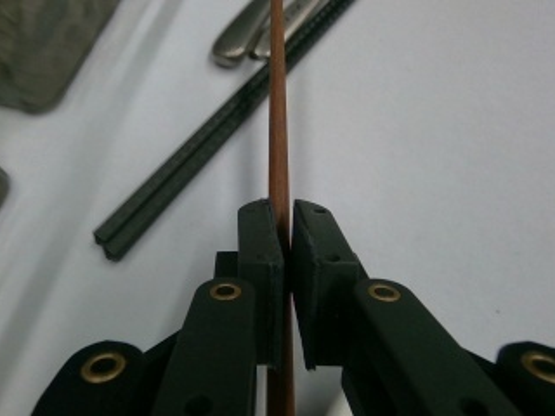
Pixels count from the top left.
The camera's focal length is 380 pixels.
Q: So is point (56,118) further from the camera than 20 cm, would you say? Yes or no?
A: No.
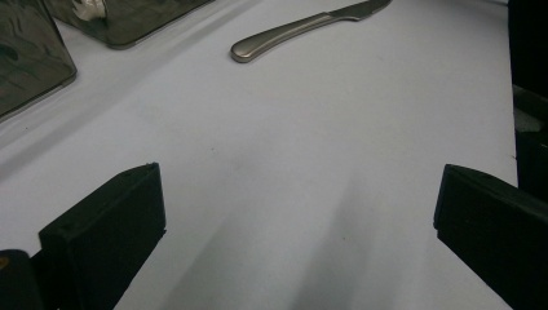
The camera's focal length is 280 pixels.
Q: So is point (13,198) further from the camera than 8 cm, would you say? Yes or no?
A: Yes.
